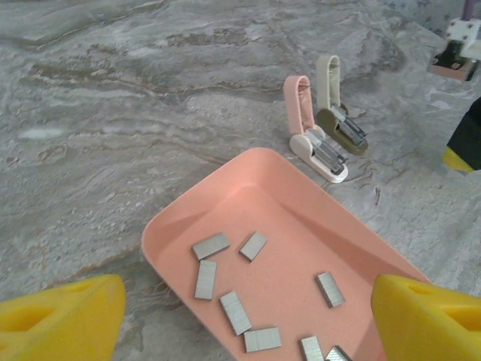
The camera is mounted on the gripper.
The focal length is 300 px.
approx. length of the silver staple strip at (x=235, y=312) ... 3 cm
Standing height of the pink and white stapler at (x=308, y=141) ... 7 cm
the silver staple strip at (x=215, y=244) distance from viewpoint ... 23 cm
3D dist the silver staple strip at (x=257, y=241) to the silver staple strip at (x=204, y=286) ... 5 cm
